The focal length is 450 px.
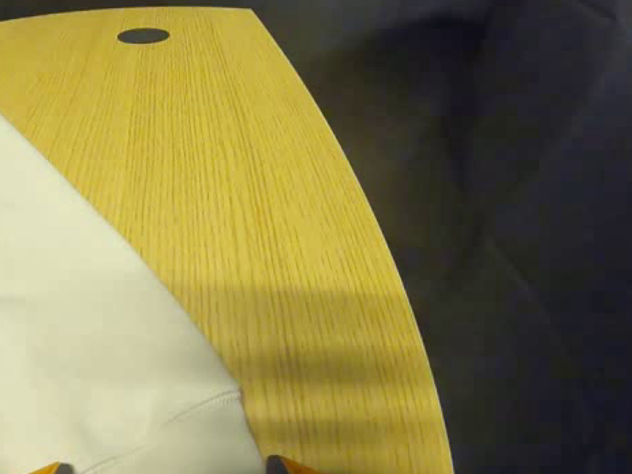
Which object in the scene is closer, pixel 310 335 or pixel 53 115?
pixel 310 335

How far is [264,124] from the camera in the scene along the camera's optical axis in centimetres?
30.8

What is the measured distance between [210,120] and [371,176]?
0.510 metres

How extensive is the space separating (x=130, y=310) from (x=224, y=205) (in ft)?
0.296

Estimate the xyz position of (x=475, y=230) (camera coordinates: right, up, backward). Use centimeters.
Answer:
(23.1, 1.7, -59.5)

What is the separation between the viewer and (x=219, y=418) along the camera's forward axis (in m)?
0.149

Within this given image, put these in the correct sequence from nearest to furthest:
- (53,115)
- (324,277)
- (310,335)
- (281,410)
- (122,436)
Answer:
(122,436) → (281,410) → (310,335) → (324,277) → (53,115)

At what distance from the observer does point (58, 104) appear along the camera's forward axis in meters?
0.280

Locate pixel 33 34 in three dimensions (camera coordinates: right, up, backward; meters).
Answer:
(-0.304, 0.295, -0.391)

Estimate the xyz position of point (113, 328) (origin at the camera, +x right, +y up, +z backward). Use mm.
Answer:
(-83, -43, -162)

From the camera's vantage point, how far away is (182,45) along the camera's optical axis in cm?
39.9

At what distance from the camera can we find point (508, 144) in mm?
535

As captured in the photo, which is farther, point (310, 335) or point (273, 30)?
point (273, 30)

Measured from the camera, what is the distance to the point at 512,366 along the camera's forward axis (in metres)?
0.512

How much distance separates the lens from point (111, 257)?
188 mm

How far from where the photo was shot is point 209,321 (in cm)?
18.1

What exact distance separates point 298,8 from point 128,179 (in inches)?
18.40

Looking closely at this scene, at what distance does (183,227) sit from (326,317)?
0.089m

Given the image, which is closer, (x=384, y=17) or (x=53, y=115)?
(x=53, y=115)

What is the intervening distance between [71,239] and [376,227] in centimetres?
16.8

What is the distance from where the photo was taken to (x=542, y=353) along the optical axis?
0.483 metres

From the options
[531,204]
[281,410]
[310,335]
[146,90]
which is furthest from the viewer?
[531,204]

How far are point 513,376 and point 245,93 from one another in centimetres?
48.6
